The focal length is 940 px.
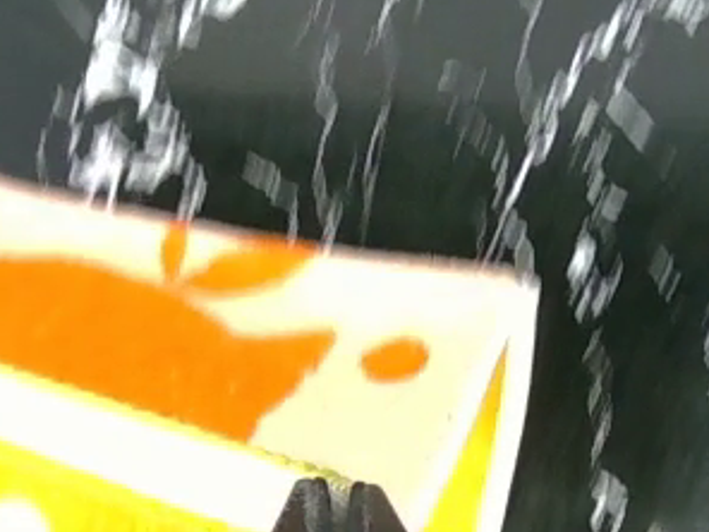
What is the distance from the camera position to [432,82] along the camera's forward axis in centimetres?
30.3

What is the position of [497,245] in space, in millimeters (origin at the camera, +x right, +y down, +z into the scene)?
(44, -6, 291)

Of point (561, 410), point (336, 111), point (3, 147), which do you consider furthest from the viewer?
point (3, 147)

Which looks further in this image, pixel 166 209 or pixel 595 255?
pixel 166 209

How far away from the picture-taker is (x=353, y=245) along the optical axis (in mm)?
303

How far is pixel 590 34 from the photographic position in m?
0.29

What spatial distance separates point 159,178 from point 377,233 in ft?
0.26

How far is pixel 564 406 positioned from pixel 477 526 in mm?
45

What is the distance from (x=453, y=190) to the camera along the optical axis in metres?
0.30

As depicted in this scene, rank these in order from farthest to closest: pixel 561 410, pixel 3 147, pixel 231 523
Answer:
pixel 3 147, pixel 561 410, pixel 231 523

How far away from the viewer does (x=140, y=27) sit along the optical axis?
0.33m

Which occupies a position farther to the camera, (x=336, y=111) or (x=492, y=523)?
(x=336, y=111)

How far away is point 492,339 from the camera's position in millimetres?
266

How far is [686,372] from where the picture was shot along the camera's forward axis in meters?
0.27

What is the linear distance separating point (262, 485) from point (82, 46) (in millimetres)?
232

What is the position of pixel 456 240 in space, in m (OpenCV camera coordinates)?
(0.031, -0.007, 0.294)

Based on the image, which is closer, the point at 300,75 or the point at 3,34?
the point at 300,75

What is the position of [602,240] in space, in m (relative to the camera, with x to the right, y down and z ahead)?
(0.074, -0.007, 0.283)

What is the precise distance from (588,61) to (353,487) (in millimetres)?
193

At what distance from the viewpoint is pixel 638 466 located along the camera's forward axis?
271 mm

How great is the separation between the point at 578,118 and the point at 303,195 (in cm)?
8.9

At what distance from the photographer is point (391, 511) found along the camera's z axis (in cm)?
12.5

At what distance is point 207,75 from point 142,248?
6.2 centimetres
